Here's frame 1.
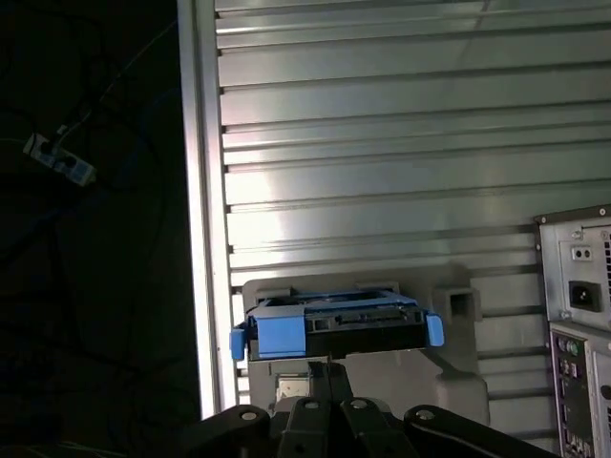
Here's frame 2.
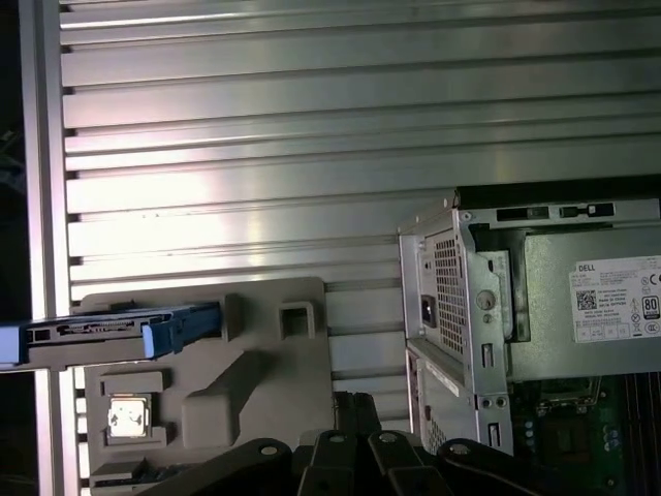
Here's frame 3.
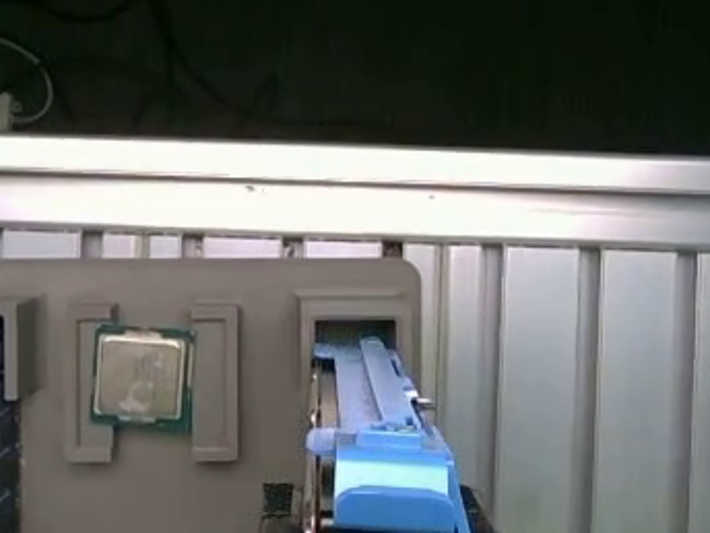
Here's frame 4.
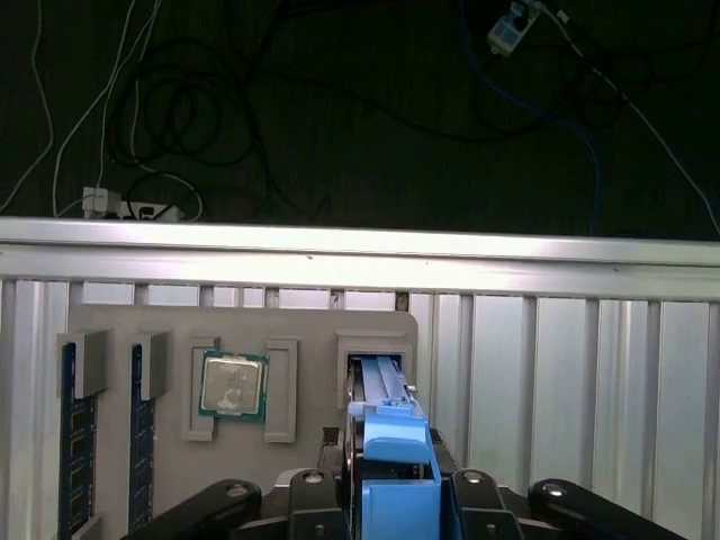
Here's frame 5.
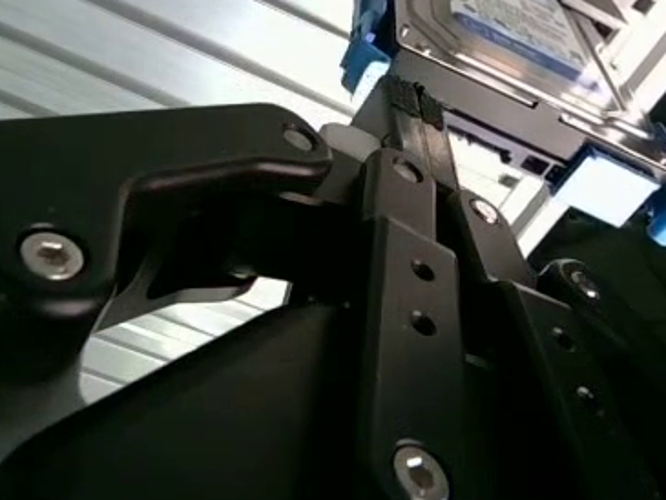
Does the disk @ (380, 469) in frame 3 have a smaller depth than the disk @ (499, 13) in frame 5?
Yep
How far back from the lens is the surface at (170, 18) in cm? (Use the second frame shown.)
37.9 cm
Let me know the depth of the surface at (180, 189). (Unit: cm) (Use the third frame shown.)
32.2 cm
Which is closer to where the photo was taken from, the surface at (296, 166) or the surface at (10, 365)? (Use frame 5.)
The surface at (10, 365)
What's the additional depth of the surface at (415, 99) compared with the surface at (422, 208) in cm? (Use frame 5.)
4.1 cm
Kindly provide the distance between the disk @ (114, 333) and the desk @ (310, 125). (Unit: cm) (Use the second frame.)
24.7 cm
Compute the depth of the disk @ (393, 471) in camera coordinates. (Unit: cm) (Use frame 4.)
11.9 cm
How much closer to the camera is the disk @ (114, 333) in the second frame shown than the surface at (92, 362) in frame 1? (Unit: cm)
95.1 cm
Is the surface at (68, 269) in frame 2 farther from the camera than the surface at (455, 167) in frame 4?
Nope
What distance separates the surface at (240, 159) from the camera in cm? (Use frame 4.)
109.1 cm
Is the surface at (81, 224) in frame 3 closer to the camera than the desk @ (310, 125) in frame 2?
Yep
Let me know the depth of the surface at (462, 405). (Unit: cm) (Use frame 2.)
21.5 cm
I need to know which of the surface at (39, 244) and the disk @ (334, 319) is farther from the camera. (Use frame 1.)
The surface at (39, 244)
